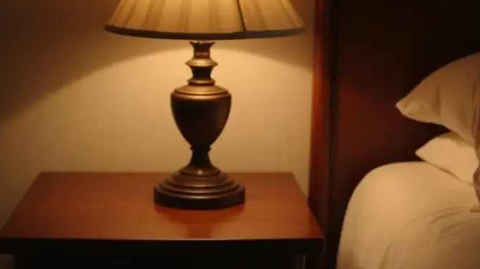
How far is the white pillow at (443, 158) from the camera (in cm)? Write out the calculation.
Edges: (416, 151), (473, 181)
Actual size ≈ 11.6 cm
Size in pixels = √((473 − 416)² + (181 − 151)²) = 64 px
Focal length ≈ 830 px
Depth = focal length × actual size / size in pixels = 830 × 11.6 / 64 = 150.4 cm
